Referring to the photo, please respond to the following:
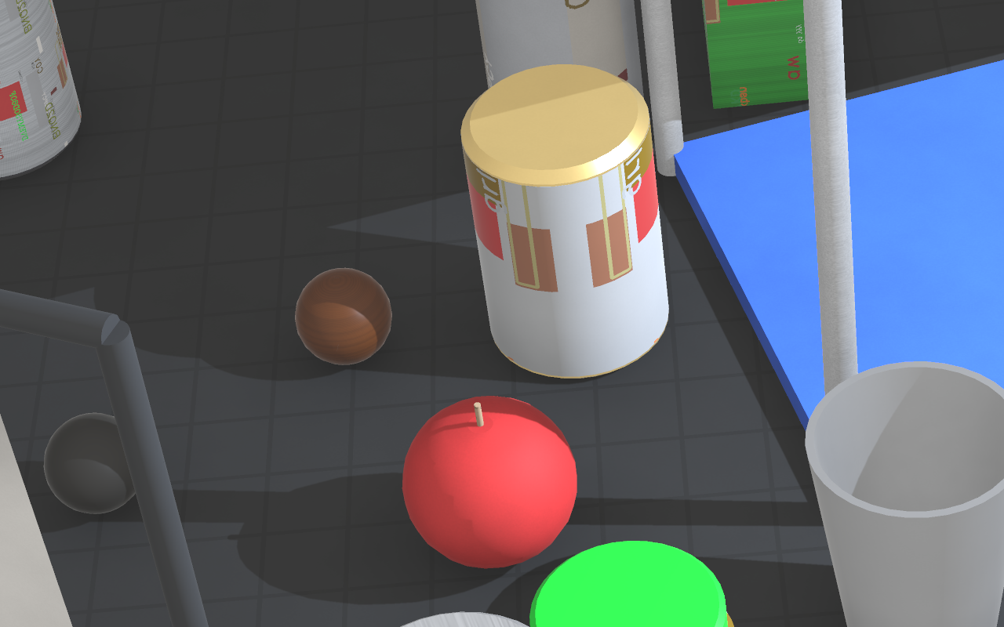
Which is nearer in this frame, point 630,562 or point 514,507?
point 630,562

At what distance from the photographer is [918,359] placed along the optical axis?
1179mm

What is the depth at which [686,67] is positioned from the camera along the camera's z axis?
1355 mm

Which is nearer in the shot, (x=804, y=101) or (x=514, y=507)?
(x=514, y=507)

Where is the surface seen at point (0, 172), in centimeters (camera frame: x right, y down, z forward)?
(-22.6, -6.4, 134.1)

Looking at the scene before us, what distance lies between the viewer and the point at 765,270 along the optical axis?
122.8 cm

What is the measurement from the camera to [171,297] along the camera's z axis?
127.6 centimetres

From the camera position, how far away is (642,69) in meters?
1.358

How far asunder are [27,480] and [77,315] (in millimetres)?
314

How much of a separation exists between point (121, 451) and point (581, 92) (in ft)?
0.749

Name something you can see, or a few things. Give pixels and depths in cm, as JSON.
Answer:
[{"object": "ball", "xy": [343, 316], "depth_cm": 120.4}]

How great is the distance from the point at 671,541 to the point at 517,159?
158 mm

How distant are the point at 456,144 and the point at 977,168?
23.3 cm

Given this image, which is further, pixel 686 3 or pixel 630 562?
pixel 686 3

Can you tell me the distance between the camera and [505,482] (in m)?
1.097

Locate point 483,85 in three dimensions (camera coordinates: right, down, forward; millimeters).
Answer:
(-8, -104, 1362)

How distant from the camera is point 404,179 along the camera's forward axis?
1318 millimetres

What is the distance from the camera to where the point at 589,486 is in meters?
1.164
